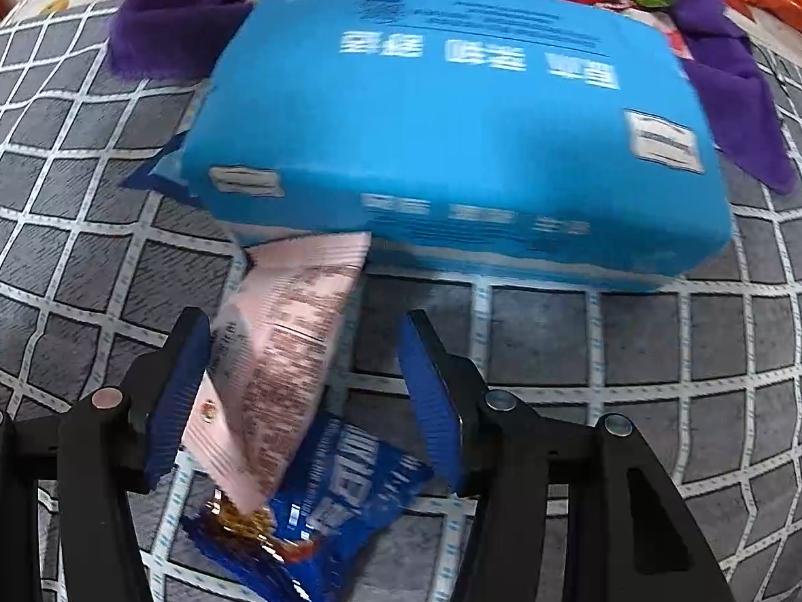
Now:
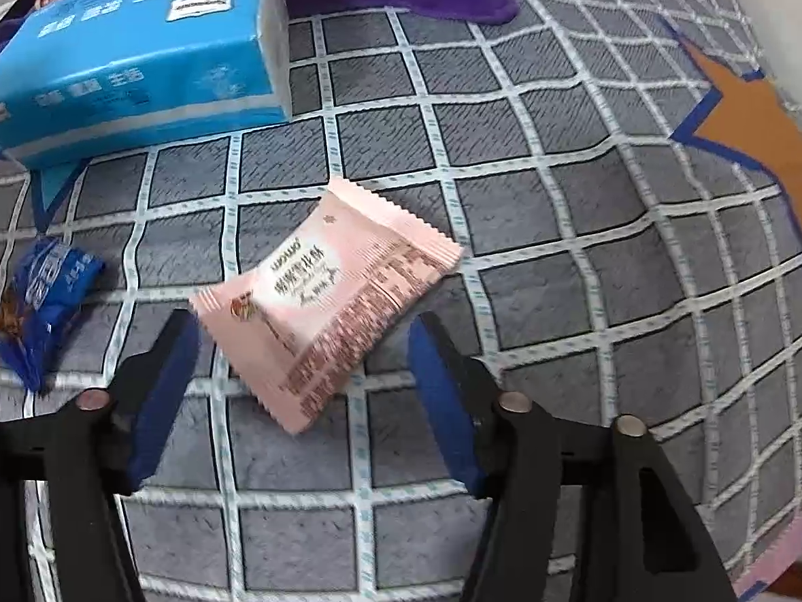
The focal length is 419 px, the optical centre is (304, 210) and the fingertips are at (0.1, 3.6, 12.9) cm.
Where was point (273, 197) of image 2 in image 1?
[635, 395]
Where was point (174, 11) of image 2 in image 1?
[639, 138]
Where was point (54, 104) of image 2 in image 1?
[397, 212]
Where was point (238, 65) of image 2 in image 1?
[689, 256]
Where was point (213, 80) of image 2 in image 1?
[652, 258]
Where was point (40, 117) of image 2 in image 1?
[343, 213]
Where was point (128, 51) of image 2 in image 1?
[589, 193]
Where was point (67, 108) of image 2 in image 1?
[413, 222]
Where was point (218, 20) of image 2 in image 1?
[696, 189]
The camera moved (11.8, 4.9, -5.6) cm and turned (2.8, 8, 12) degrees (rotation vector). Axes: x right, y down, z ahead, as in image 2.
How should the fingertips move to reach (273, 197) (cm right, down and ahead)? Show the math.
Match in image 1: (635, 395)
Lens distortion: too large to triangulate
Depth ≈ 16.5 cm
Right of the camera = (x - centre x) · depth / focal length = (273 - 304) · 16.5 / 419 = -1.2 cm
Down from the camera = (y - centre y) · depth / focal length = (197 - 210) · 16.5 / 419 = -0.5 cm
From the fingertips = (right, down, depth) - fingertips = (-1.2, -0.5, 16.5) - (0.1, 3.6, 12.9) = (-1.3, -4.1, 3.6) cm
Between the fingers? no
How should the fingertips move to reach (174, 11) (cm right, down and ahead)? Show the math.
Match in image 1: (639, 138)
Lens distortion: too large to triangulate
Depth ≈ 14.8 cm
Right of the camera ≈ -5.2 cm
Down from the camera ≈ -8.0 cm
From the fingertips = (right, down, depth) - fingertips = (-5.2, -8.0, 14.8) - (0.1, 3.6, 12.9) = (-5.3, -11.6, 1.9) cm
Between the fingers? no
